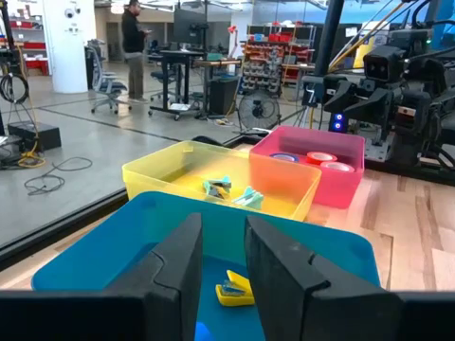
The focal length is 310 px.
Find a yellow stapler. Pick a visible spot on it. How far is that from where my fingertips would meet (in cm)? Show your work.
Where the fingertips would meet: pixel (224, 227), depth ~ 11.0 cm
Yellow stapler: pixel (234, 293), depth ~ 31.4 cm
Forward = object depth - fingertip depth = 31.4 - 11.0 = 20.4 cm
Right of the fingertips ~ 2.9 cm
Down from the fingertips ~ 10.3 cm
Distance = sqrt(forward**2 + right**2 + down**2) = sqrt(20.4**2 + 2.9**2 + 10.3**2) = 23.0 cm
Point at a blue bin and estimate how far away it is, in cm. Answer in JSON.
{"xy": [116, 244], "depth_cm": 33.4}
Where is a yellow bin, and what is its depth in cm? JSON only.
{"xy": [172, 170], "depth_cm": 56.8}
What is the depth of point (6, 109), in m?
3.832
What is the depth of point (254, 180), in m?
0.545
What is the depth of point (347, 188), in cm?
52.6
